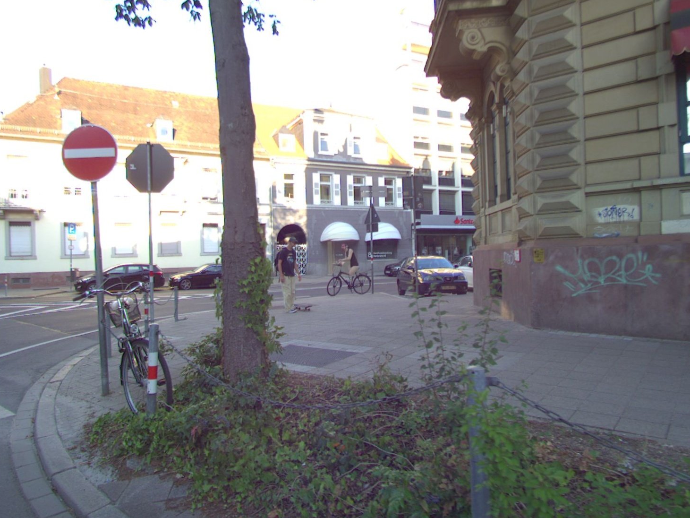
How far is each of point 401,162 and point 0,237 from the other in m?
28.6

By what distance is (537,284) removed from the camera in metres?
7.13

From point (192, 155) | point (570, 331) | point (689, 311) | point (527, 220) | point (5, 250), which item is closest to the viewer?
point (689, 311)

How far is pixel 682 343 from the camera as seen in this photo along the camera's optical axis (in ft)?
19.7

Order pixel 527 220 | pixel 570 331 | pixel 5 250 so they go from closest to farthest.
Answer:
pixel 570 331, pixel 527 220, pixel 5 250

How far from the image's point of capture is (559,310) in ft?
22.9

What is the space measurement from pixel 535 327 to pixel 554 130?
2798mm

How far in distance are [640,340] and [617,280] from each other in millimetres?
808

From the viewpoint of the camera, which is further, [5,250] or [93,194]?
[93,194]

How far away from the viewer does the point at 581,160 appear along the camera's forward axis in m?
6.81

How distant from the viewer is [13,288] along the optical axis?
2487cm

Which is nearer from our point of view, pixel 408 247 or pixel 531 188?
pixel 531 188

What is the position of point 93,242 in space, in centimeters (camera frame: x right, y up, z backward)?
(-1495, 94, -2698)

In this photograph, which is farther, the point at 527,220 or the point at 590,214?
the point at 527,220

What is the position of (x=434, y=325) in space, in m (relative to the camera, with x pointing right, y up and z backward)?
(1.45, -1.06, -7.87)

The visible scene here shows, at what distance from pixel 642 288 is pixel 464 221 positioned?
35.2 m

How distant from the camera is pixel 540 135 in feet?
23.3

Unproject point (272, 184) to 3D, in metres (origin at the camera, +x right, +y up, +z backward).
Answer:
(-5.19, 5.12, -33.00)

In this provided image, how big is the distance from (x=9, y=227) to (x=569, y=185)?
2824cm

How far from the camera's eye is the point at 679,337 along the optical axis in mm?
6151

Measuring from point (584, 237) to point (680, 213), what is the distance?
109 centimetres

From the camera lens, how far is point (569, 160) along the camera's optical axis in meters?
6.88

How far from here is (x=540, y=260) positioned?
710cm
